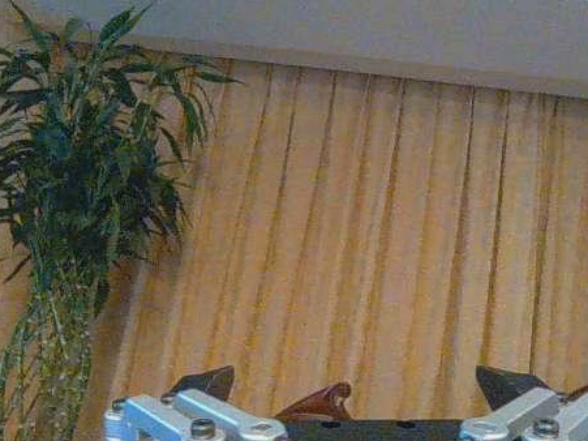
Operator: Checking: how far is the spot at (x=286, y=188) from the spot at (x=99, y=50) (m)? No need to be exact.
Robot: 1.0 meters
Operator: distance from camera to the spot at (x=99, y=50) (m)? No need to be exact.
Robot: 1.9 meters
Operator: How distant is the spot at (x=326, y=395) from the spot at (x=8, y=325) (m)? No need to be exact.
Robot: 1.7 meters
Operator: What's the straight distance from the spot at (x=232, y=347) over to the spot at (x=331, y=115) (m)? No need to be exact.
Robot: 1.2 meters
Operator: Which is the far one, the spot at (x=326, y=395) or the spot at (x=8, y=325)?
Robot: The spot at (x=8, y=325)
